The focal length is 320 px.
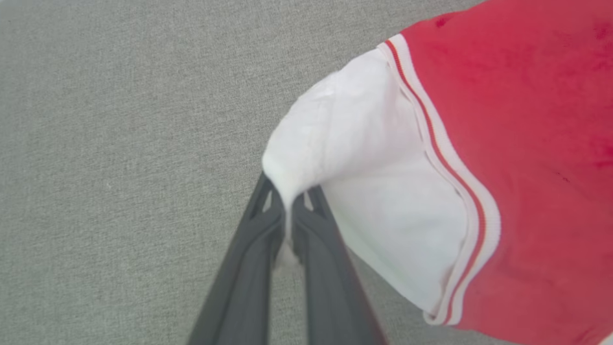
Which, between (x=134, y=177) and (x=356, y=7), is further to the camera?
(x=356, y=7)

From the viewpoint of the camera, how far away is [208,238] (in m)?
0.193

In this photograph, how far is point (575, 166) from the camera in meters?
0.177

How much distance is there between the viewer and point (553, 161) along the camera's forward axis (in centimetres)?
17.9

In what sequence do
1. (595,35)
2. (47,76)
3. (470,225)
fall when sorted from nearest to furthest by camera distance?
(470,225) < (595,35) < (47,76)

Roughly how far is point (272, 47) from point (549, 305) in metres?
0.228

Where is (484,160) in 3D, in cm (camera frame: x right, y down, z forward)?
(10.1, -0.7, 18.1)

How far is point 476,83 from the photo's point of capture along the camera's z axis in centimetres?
19.7

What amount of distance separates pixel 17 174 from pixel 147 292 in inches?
5.70

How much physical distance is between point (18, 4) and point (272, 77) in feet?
1.051

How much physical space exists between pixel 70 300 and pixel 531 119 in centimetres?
30.3

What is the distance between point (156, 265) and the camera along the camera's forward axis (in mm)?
193

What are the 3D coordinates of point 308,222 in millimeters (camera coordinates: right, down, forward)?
(0, 12, 80)

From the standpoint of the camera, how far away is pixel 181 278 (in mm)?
190

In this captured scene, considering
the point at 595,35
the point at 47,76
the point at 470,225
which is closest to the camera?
the point at 470,225

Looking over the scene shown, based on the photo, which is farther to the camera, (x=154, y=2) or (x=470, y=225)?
(x=154, y=2)

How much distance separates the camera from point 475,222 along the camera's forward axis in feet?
0.549

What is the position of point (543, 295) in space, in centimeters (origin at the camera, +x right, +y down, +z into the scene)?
(12.0, 6.2, 16.3)

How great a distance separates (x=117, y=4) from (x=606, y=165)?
15.24 inches

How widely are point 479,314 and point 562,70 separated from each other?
15.9 cm

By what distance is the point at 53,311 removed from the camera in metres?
0.194

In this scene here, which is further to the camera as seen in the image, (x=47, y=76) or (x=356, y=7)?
(x=47, y=76)

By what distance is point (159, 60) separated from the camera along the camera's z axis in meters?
0.239
